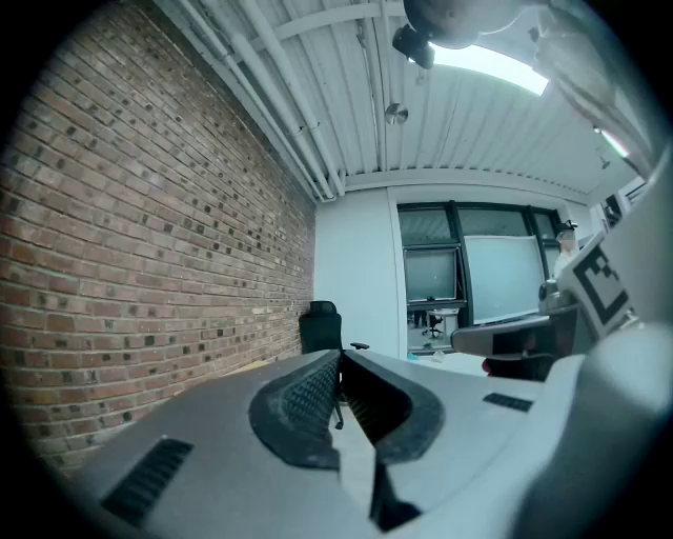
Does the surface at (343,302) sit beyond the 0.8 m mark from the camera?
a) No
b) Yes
b
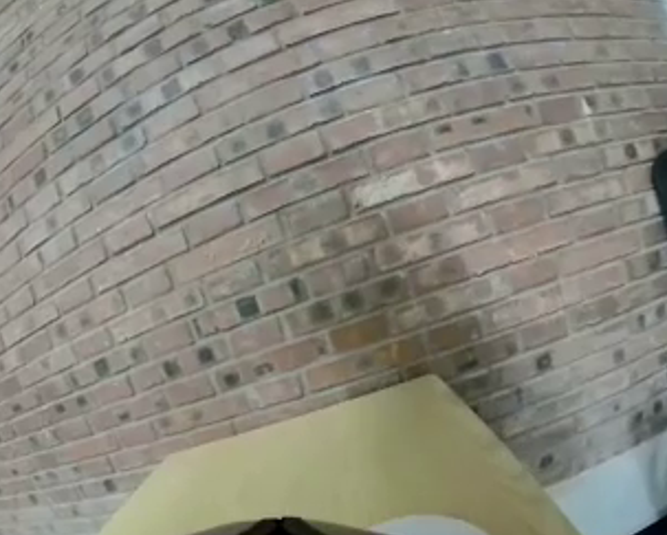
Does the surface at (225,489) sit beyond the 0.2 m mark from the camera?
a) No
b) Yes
b
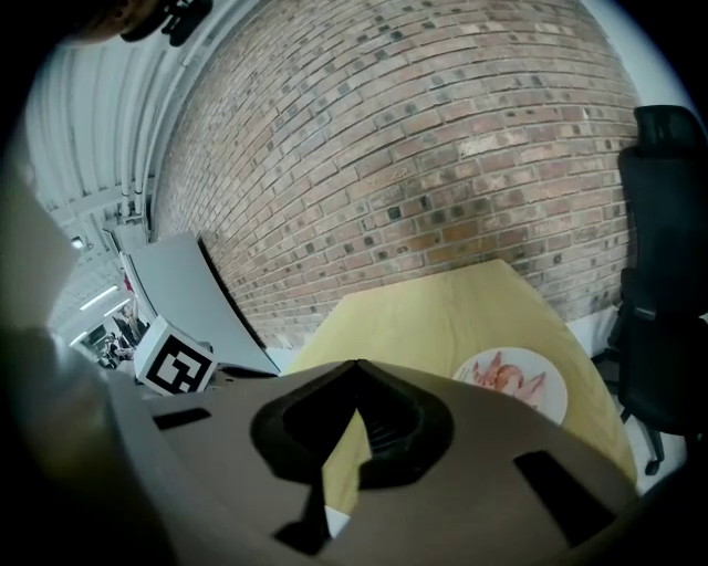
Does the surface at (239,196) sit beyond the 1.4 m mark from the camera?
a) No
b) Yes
a
